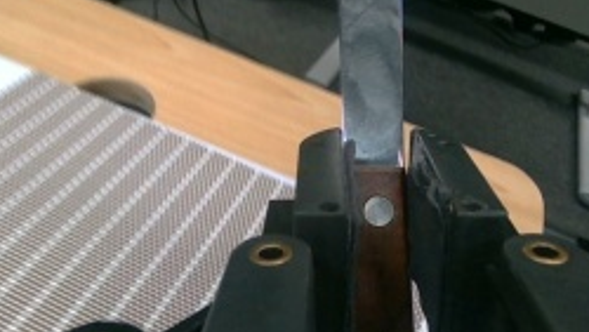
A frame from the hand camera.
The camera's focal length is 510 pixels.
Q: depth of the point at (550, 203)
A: 127.7 cm
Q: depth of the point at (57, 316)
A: 18.6 cm
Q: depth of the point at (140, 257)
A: 20.6 cm
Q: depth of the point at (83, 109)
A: 25.4 cm
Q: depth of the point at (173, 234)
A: 21.6 cm
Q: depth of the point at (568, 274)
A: 6.4 cm
